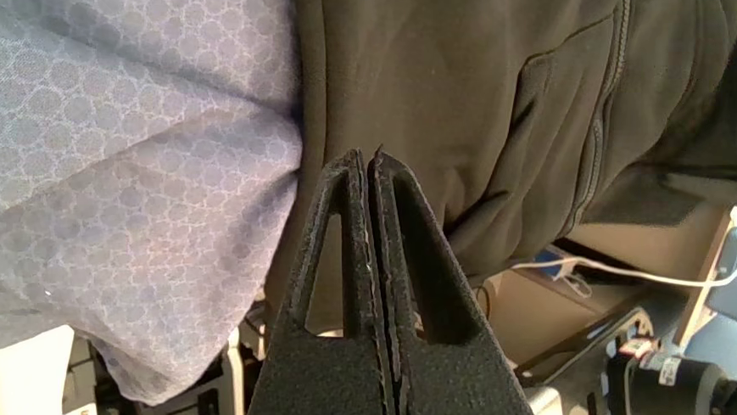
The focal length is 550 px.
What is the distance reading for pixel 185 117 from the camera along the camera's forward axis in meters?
0.151

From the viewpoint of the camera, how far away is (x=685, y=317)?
1384 mm

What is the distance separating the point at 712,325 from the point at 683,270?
191 millimetres

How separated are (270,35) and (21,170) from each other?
0.088 meters

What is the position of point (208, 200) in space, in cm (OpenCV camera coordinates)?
(-5.1, -0.2, 16.9)

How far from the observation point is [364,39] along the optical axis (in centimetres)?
19.1

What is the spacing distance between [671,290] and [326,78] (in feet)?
4.714

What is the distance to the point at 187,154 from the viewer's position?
0.512 ft

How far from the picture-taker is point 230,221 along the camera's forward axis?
7.15 inches

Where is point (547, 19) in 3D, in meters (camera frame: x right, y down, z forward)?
(0.085, -0.090, 0.270)

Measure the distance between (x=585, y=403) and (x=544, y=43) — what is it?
16.49 inches

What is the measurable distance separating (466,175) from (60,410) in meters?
0.513

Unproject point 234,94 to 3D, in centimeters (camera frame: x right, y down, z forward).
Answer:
(-4.3, -3.6, 17.1)

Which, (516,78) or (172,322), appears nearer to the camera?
(172,322)

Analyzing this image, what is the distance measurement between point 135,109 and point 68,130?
18mm

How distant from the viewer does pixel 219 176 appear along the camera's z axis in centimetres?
16.8

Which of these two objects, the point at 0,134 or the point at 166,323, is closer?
the point at 0,134

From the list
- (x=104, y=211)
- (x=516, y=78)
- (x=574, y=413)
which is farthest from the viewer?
(x=574, y=413)

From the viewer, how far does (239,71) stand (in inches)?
6.66

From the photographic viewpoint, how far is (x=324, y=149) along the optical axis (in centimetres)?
20.0

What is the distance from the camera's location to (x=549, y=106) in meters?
0.305

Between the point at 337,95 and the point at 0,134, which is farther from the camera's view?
the point at 337,95

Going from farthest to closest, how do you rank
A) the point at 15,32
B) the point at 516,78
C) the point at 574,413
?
the point at 574,413
the point at 516,78
the point at 15,32
